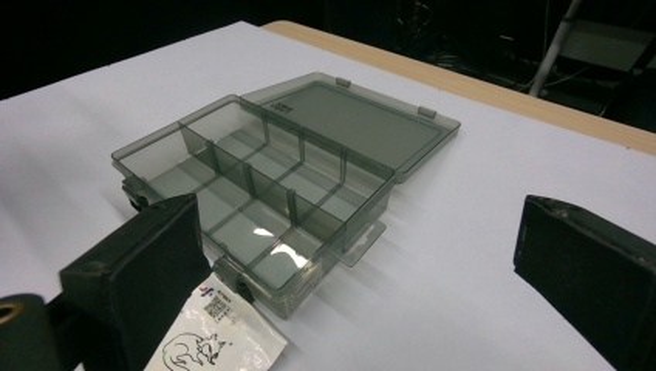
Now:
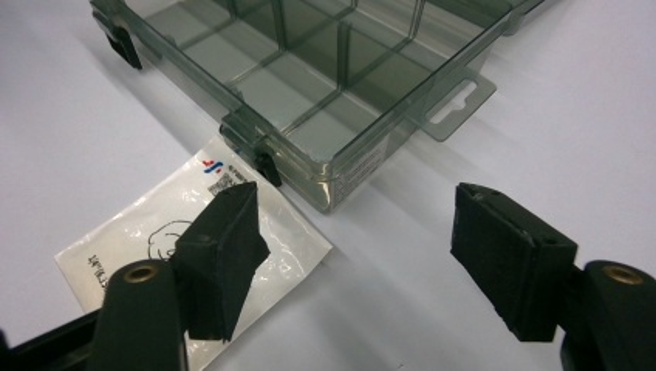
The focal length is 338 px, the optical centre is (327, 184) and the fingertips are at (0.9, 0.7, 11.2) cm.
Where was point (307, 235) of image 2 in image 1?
[271, 336]
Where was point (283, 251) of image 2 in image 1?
[256, 348]
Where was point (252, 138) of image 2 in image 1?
[234, 274]
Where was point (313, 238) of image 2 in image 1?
[275, 338]
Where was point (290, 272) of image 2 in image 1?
[260, 363]
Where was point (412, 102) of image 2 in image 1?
[333, 242]
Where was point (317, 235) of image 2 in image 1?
[278, 335]
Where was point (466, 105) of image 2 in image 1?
[367, 240]
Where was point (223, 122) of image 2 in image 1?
[215, 264]
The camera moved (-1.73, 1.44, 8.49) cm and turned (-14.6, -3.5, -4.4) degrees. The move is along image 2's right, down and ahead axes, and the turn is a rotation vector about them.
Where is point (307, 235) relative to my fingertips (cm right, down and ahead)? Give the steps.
In image 1: (271, 336)
Lens distortion: small
With the camera's turn undone = (271, 336) rotated by (14.6, 3.5, 4.4) degrees = (288, 237)
Disparity in x = 288 - 307 = -19 px
Pixels from centre = 288 - 327 = -39 px
Depth = (focal length × move right - pixels from centre × move ahead) / disparity = (338 × (-1.73) - (-39) × 8.49) / (-19) = (-584.74 - (-331.11)) / (-19) = -253.63 / (-19) = 13.3 cm
Right of the camera = (x - centre x) × depth / focal length = (307 - 327) × 13.3 / 338 = -0.8 cm
Down from the camera = (y - centre y) × depth / focal length = (235 - 184) × 13.3 / 338 = 2.0 cm
From the fingertips = (right, down, depth) - fingertips = (-0.8, 2.0, 13.3) - (0.9, 0.7, 11.2) = (-1.7, 1.3, 2.1) cm
Between the fingers? no
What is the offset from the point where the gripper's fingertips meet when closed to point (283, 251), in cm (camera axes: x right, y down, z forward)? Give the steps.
In image 1: (256, 348)
Lens distortion: small
With the camera's turn undone = (256, 348) rotated by (14.6, 3.5, 4.4) degrees = (274, 246)
Disparity in x = 274 - 283 = -9 px, too small to triangulate
Estimated depth ≈ 13.1 cm
Right of the camera = (x - centre x) × depth / focal length = (283 - 327) × 13.1 / 338 = -1.7 cm
Down from the camera = (y - centre y) × depth / focal length = (251 - 184) × 13.1 / 338 = 2.6 cm
From the fingertips = (right, down, depth) - fingertips = (-1.7, 2.6, 13.1) - (0.9, 0.7, 11.2) = (-2.6, 1.9, 1.9) cm
Between the fingers? no
